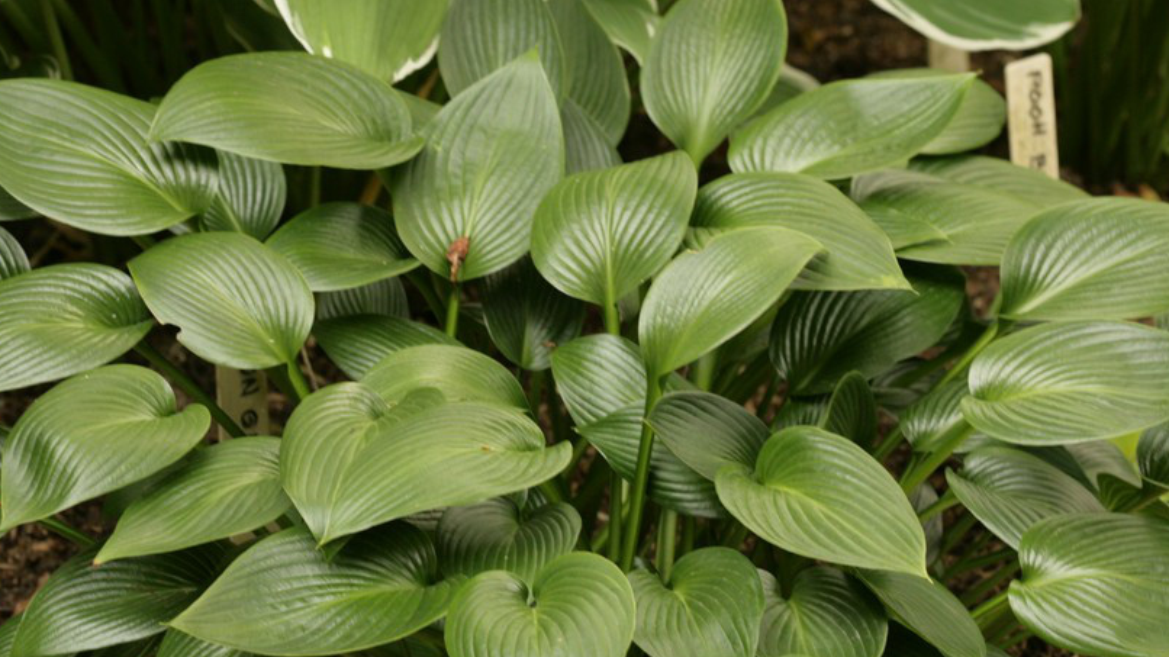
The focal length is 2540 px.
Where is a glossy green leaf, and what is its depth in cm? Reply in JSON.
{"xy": [1089, 380], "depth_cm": 108.2}
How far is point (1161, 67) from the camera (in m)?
1.653
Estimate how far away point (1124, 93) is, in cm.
165.8
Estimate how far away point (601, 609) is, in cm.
98.7
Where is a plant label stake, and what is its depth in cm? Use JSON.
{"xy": [1031, 115], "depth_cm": 148.7}
